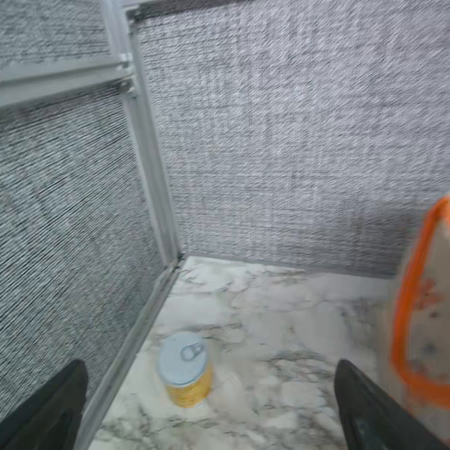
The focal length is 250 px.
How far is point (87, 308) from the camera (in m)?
0.42
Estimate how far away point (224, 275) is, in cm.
54.7
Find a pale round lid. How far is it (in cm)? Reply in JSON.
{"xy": [182, 353], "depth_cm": 35.4}
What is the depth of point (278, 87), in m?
0.42
